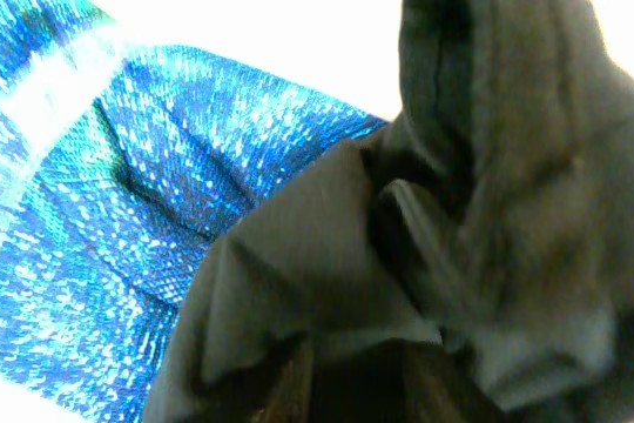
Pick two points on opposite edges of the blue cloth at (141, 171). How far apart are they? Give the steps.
Physical span ≈ 13.4 cm
Opposite edges: (52, 399), (190, 48)
Span in the image = √((190 − 52)² + (399 − 48)²) = 377 px
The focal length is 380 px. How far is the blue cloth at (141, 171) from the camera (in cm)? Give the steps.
Depth = focal length × physical span / span in the image = 380 × 13.4 / 377 = 13.5 cm
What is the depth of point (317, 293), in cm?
9.9
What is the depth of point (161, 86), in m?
0.138
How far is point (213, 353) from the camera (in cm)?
9.3
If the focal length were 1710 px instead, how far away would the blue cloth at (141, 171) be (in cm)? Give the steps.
Depth = focal length × physical span / span in the image = 1710 × 13.4 / 377 = 60.8 cm
